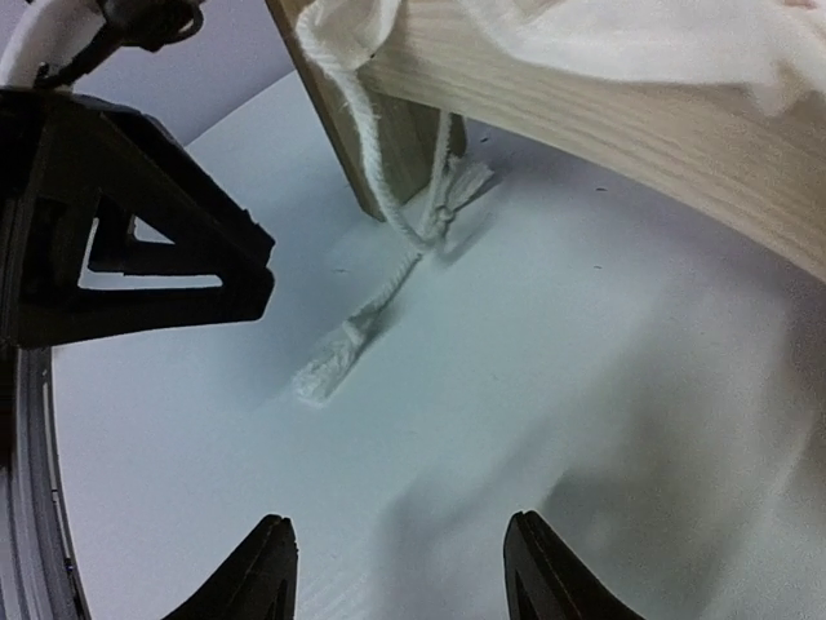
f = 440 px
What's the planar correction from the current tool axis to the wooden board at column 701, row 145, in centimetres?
right by 6.8 and up by 8.6

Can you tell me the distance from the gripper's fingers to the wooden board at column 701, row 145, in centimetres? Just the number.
11.2

